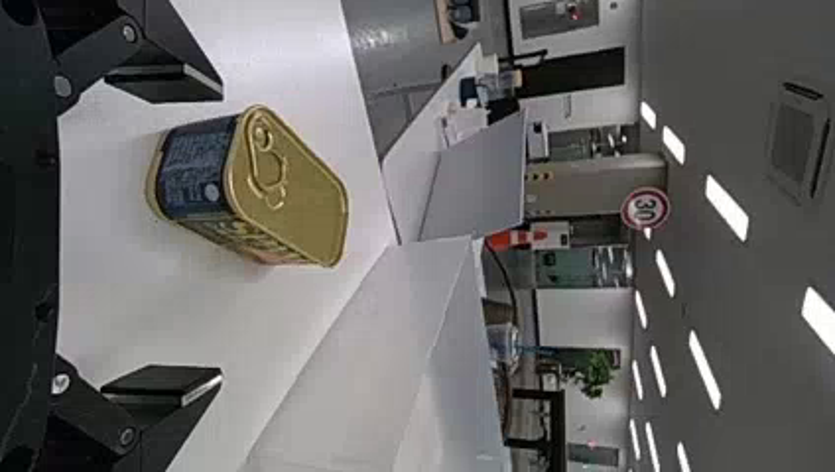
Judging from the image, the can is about eleven centimetres long.
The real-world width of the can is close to seven centimetres.
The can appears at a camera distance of eighteen centimetres.
